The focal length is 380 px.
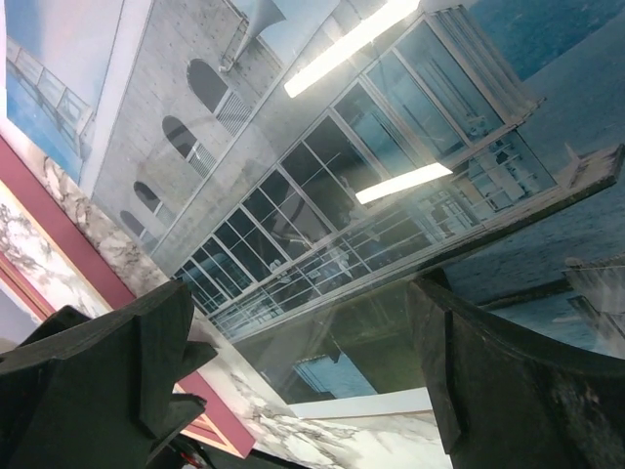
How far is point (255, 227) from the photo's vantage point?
0.184 meters

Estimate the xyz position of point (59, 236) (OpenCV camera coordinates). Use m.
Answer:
(-0.206, 0.000, 0.305)

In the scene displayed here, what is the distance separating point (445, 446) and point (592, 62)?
0.107 meters

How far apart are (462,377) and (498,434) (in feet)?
0.064

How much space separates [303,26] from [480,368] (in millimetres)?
106

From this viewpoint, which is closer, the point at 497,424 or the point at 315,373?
the point at 497,424

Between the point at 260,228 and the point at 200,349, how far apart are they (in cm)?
16.0

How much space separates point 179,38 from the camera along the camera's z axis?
14.2 centimetres

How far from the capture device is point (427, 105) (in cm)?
10.9

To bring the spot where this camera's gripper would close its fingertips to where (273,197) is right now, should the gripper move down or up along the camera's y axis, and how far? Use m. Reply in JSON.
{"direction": "up", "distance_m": 0.036}

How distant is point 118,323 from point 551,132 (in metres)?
0.120

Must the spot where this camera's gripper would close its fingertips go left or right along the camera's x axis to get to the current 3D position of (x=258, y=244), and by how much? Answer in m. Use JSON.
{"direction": "left", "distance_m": 0.022}

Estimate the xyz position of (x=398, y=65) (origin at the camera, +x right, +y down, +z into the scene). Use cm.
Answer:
(2.4, -4.8, 10.7)

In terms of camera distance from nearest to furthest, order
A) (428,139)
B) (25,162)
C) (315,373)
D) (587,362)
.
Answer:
(587,362), (428,139), (315,373), (25,162)

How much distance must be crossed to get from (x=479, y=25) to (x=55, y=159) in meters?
0.269

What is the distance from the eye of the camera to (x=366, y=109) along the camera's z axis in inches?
4.72

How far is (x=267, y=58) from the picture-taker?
12.8 cm

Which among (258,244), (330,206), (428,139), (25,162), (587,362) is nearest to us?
(587,362)

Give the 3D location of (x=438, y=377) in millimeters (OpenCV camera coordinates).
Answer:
(37, 43, 115)

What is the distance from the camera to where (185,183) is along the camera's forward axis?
193mm

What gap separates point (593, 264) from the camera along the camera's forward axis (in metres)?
0.110

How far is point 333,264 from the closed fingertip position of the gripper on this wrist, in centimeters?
2.6

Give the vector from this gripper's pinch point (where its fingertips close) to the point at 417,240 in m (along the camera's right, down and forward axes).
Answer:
(0.043, -0.018, -0.011)

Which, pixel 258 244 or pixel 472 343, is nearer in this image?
pixel 472 343

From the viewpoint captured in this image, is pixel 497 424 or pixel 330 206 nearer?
pixel 497 424

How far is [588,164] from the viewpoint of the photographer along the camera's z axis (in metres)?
0.097

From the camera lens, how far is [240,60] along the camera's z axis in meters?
0.134
